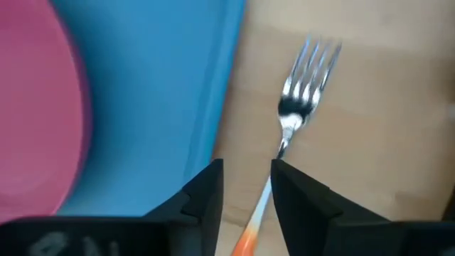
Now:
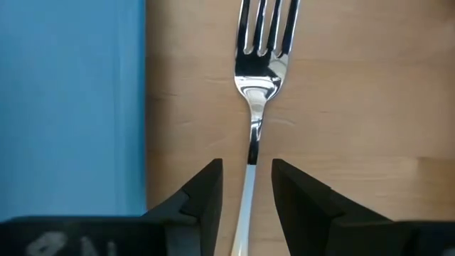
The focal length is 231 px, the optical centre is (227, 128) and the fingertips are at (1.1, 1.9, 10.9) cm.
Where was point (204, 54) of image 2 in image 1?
[260, 89]
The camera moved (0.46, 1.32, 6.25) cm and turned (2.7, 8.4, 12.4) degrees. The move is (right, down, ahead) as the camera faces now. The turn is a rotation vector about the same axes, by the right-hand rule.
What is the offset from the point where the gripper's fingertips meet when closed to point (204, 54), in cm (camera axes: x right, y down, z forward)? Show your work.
Same point in image 1: (260, 89)
Lens distortion: small
With the camera's turn undone = (260, 89) rotated by (-2.7, -8.4, -12.4) degrees = (218, 98)
Parallax in y = 98 - 54 = 44 px
Pixels from centre = 98 - 128 = -30 px
Depth = (focal length · move down - pixels from centre · move ahead) / parallax = (231 · 1.32 - (-30) · 6.25) / 44 = (304.92 - (-187.5)) / 44 = 492.42 / 44 = 11.2 cm
Right of the camera = (x - centre x) · depth / focal length = (204 - 227) · 11.2 / 231 = -1.1 cm
Down from the camera = (y - centre y) · depth / focal length = (54 - 128) · 11.2 / 231 = -3.6 cm
From the fingertips = (right, down, depth) - fingertips = (-1.1, -3.6, 11.2) - (1.1, 1.9, 10.9) = (-2.2, -5.5, 0.3) cm
Between the fingers? no
